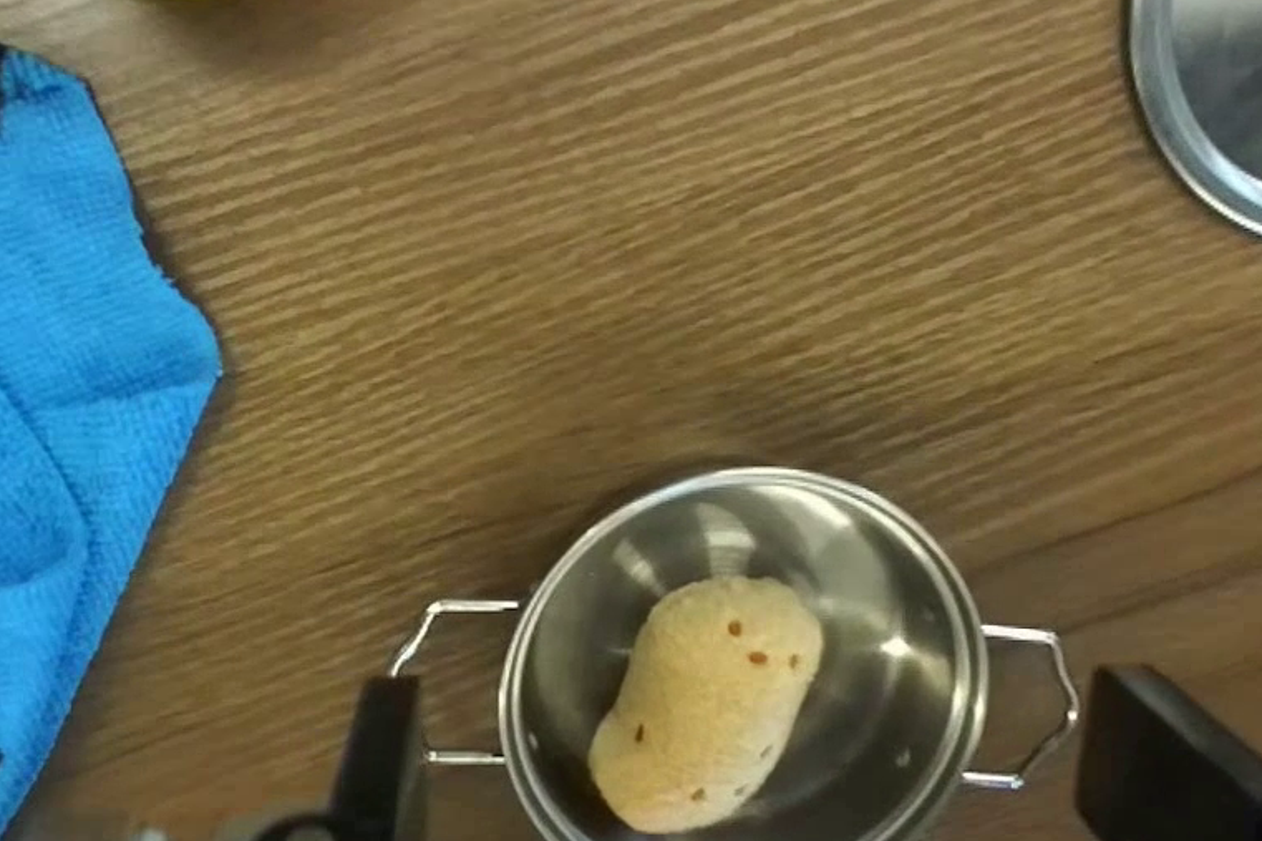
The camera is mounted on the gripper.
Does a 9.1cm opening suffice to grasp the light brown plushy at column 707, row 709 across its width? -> Yes.
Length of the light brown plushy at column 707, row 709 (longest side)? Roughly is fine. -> 6cm.
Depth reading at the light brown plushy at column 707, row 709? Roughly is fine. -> 26cm.
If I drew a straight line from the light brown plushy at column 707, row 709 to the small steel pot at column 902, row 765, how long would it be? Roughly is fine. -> 5cm.
